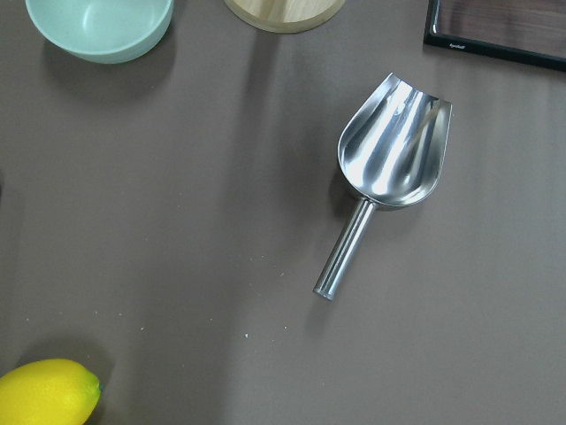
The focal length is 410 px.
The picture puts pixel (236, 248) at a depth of 39.4 cm.
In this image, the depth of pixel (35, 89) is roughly 41.3 cm.
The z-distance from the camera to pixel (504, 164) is 41.4 cm.
